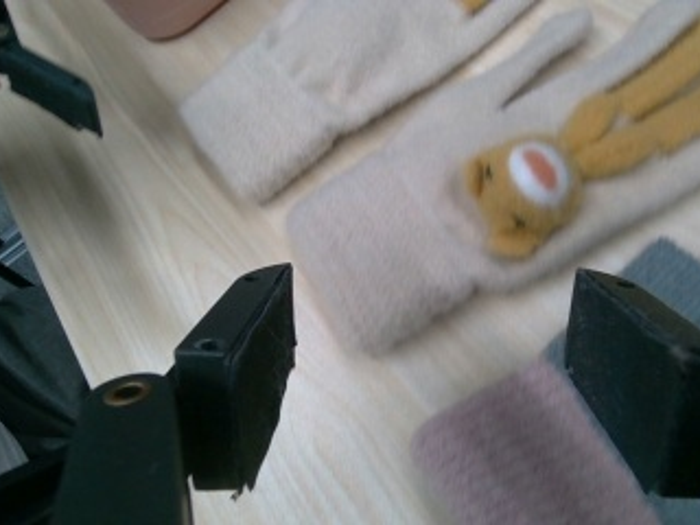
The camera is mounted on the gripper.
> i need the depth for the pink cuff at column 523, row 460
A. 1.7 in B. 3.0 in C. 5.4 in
C
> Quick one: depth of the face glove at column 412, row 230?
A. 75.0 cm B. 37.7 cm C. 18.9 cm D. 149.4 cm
C
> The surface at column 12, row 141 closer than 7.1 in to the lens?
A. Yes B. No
B
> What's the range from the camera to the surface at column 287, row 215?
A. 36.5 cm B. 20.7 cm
B
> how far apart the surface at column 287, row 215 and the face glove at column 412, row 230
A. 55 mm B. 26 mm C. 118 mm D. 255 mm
A
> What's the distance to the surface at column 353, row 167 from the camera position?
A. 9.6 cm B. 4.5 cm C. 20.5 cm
C
